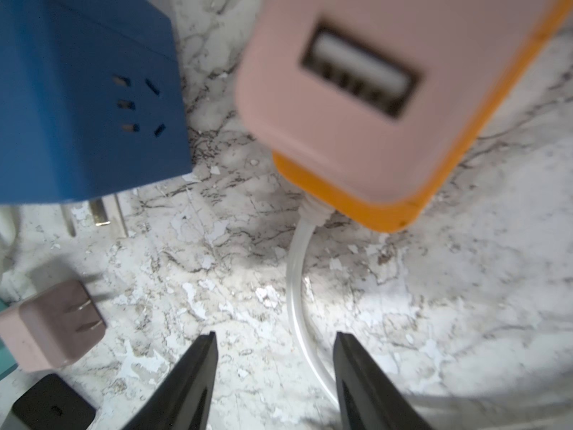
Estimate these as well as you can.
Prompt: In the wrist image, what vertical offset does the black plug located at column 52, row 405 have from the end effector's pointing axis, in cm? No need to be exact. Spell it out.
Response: Ten centimetres down.

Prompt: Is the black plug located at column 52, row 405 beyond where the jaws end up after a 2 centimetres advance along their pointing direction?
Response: Yes.

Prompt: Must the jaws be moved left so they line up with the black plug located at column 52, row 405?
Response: Yes.

